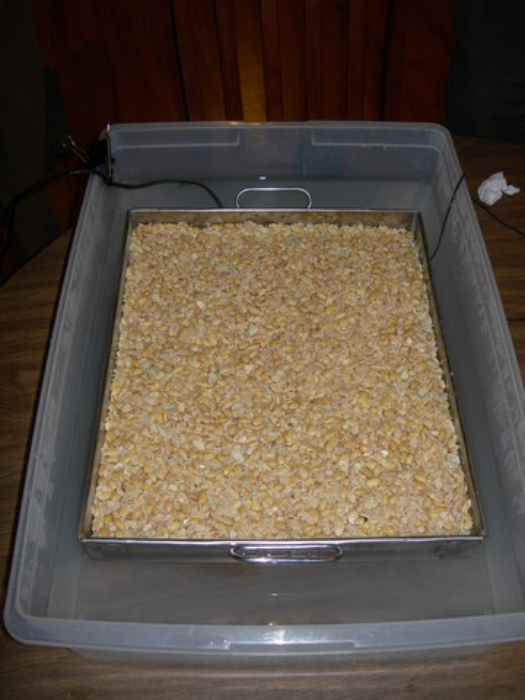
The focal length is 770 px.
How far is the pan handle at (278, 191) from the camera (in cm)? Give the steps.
Opposite edges: (235, 198), (312, 199)
Real size ≈ 9.4 cm
Size in pixels = √((312 − 235)² + (199 − 198)²) = 77 px
Distance = focal length × real size / size in pixels = 770 × 9.4 / 77 = 94.0 cm
